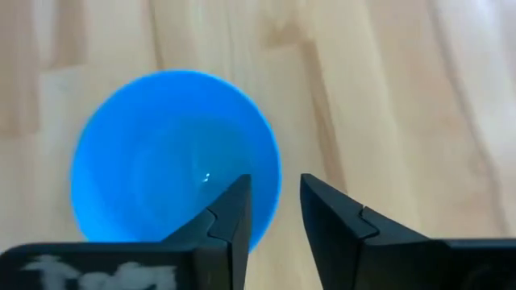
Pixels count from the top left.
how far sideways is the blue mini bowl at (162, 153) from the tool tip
Left: 79 millimeters.
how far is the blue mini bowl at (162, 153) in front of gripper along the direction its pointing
Roughly 81 millimeters.
